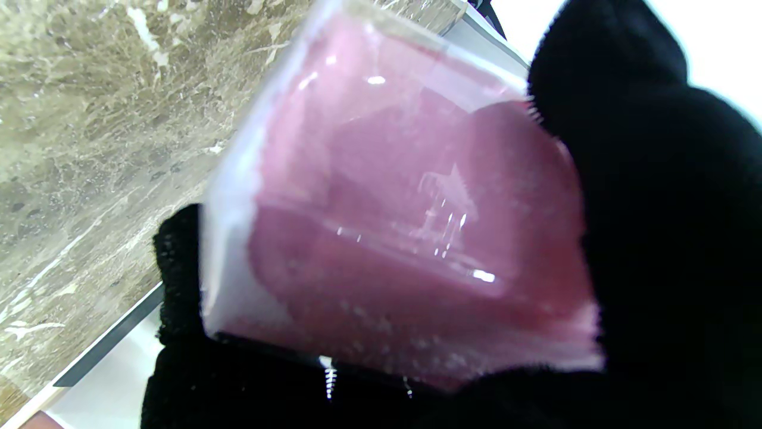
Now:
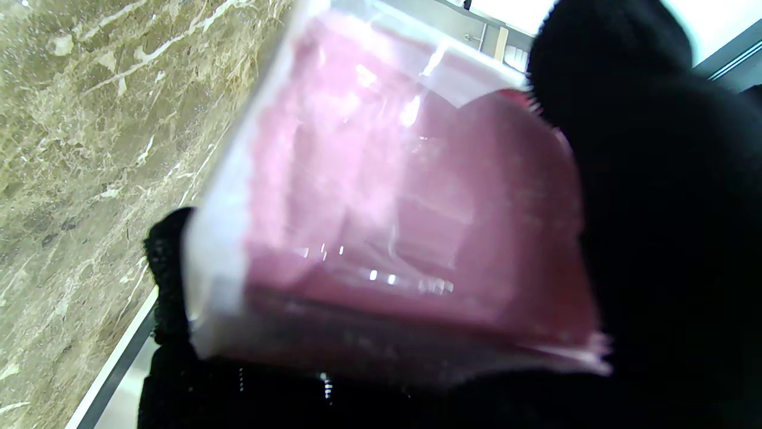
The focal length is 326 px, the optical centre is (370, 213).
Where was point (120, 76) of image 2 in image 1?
[276, 49]
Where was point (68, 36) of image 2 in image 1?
out of view
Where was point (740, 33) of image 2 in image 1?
out of view
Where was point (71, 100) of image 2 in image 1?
[236, 58]
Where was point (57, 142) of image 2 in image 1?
[209, 90]
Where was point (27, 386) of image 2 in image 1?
[71, 309]
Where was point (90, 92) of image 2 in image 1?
[251, 55]
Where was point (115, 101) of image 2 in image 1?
[262, 69]
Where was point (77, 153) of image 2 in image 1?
[215, 105]
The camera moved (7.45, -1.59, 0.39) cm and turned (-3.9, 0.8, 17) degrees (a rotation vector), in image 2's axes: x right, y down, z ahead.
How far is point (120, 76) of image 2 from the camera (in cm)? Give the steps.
Match in image 1: (276, 49)
Lens distortion: small
With the camera's turn undone = (276, 49) rotated by (3.9, -0.8, -17) degrees = (219, 57)
Parallax in x = 219 - 120 = 99 px
Pixels from centre = 219 - 370 = -151 px
Depth = (focal length * move right - pixels from centre * move ahead) / parallax = (326 * 7.45 - (-151) * 0.39) / 99 = (2428.7 - (-58.89)) / 99 = 2487.59 / 99 = 25.1 cm
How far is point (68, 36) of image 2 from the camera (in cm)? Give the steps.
Match in image 1: out of view, so can't triangulate
Estimated depth ≈ 19.6 cm
